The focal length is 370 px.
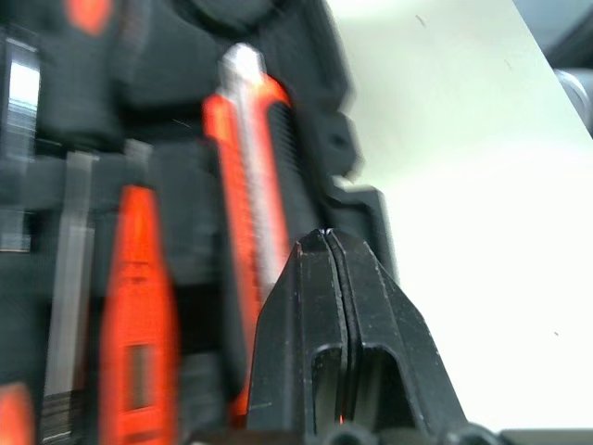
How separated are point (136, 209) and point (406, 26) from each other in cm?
15.4

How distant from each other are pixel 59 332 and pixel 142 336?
0.026m

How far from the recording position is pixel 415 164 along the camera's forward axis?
0.505 ft

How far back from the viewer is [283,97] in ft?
0.450

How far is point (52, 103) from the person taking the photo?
134mm

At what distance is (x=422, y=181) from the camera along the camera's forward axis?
0.496 feet

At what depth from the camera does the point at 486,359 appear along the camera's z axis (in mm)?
129

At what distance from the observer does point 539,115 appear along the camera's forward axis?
0.166 metres

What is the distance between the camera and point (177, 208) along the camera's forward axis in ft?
0.400

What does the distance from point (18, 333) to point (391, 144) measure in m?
0.148

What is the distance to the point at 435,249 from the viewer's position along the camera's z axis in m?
0.141

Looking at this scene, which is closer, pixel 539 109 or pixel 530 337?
pixel 530 337

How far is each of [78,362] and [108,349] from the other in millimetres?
10

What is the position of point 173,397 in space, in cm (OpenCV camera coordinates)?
(-3.5, 5.0, 10.5)

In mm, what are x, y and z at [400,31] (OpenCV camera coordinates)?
(51, -94, 179)

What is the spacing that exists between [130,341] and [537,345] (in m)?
0.139

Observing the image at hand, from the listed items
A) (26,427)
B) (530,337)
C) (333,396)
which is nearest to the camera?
(333,396)

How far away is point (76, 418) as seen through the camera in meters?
0.104

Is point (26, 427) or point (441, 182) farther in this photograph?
point (441, 182)

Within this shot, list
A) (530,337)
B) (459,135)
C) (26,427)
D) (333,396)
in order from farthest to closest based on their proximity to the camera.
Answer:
(459,135) > (530,337) > (26,427) > (333,396)

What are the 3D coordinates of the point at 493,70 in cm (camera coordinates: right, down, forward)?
(9.4, -7.3, 17.4)

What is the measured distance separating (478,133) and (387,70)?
5.0 centimetres

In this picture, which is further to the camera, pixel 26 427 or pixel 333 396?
pixel 26 427
